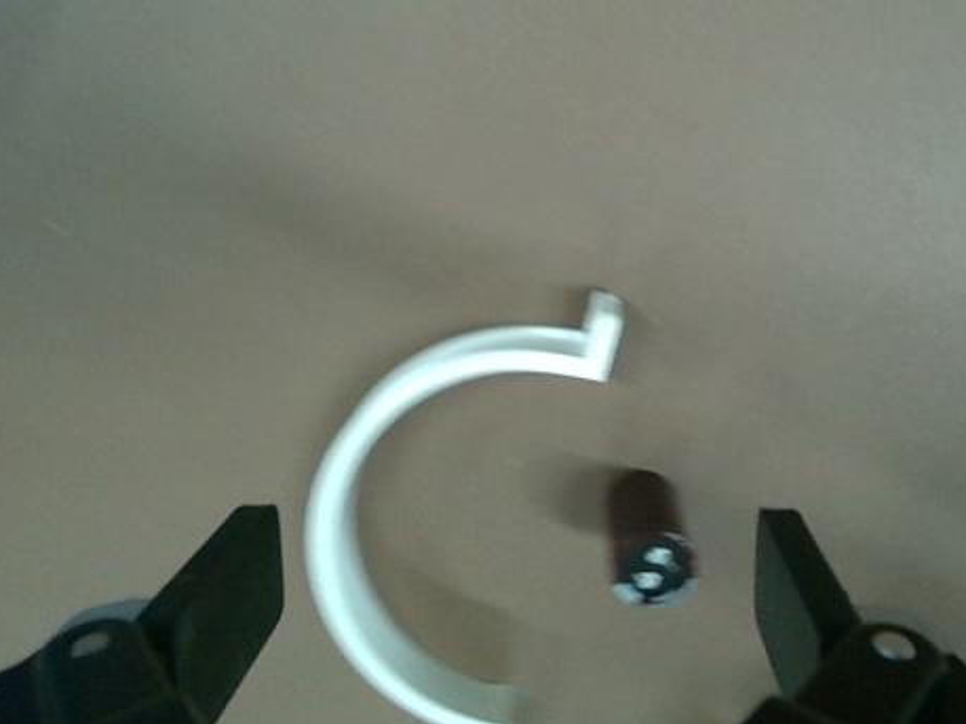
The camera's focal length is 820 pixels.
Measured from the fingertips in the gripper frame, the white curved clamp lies 4.3 centimetres left, 12.6 centimetres down and 14.4 centimetres forward.
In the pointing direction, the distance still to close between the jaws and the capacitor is 10.2 centimetres.
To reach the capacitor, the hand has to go right.
